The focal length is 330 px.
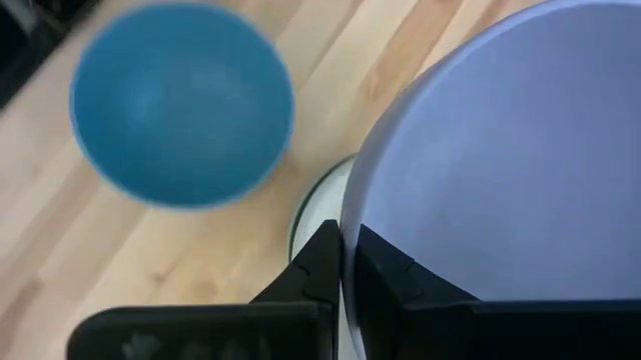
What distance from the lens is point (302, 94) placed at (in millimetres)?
312

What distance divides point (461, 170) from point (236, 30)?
0.197 m

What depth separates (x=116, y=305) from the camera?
0.273 m

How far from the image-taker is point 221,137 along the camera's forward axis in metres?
0.285

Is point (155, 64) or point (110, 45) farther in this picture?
point (155, 64)

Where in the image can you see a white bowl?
[312,214]

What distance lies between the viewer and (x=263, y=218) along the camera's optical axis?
11.82 inches

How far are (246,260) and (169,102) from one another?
154mm

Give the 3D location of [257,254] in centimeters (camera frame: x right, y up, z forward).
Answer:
(-5.6, -6.9, 29.8)

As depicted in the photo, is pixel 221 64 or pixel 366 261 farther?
pixel 221 64

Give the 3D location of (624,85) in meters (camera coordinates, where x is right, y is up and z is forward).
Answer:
(0.111, 0.034, 0.117)

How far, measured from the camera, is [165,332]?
0.034m

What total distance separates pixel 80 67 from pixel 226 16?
102 mm

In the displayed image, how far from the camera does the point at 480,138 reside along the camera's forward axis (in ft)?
0.402

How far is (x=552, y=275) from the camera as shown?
0.456 ft

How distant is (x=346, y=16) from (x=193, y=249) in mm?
266

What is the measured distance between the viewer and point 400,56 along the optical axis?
33.4 centimetres

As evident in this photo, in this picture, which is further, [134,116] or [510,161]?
[134,116]
